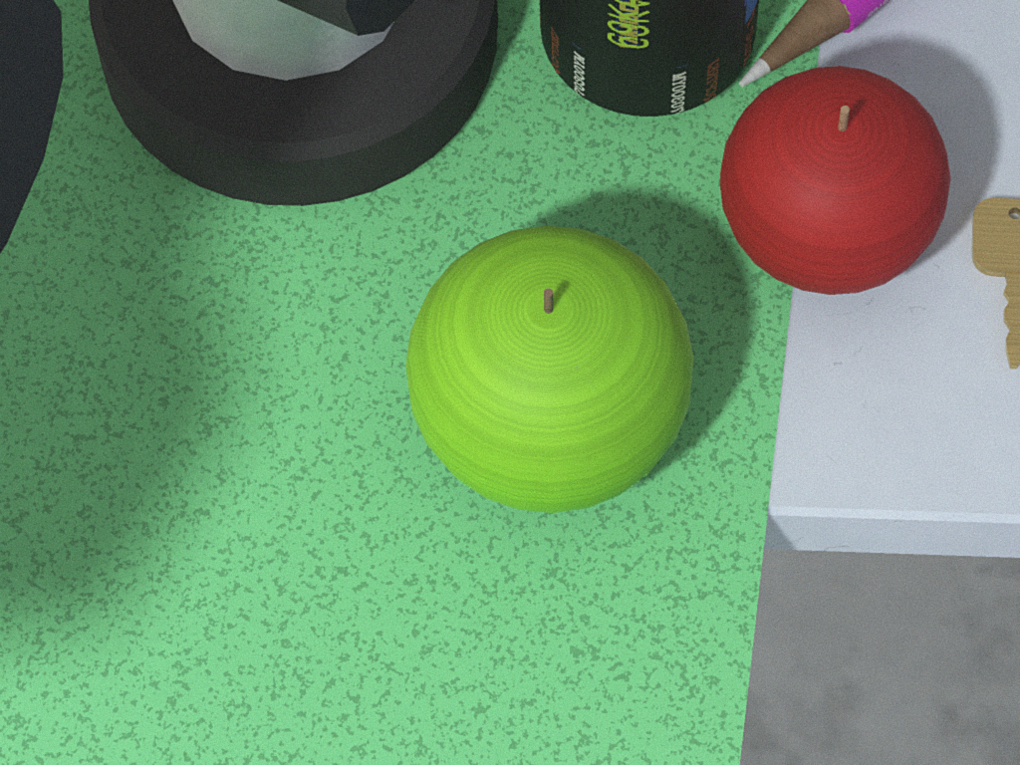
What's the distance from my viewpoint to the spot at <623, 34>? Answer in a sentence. Looking through the camera, the spot at <623, 34> is about 36.6 in away.
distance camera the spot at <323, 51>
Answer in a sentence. From the lens, the spot at <323, 51> is about 36.8 in away.
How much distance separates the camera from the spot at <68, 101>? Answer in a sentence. The z-distance from the camera to the spot at <68, 101> is 38.8 in.
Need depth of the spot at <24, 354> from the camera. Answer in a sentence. From the lens, the spot at <24, 354> is about 37.3 in away.
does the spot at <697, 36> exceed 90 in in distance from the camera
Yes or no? No.
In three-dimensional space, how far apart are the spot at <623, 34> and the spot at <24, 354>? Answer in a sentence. The segment joining the spot at <623, 34> and the spot at <24, 354> has a length of 7.9 in.
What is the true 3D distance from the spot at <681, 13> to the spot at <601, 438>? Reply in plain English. Straight-line distance, the spot at <681, 13> to the spot at <601, 438>: 5.3 in.
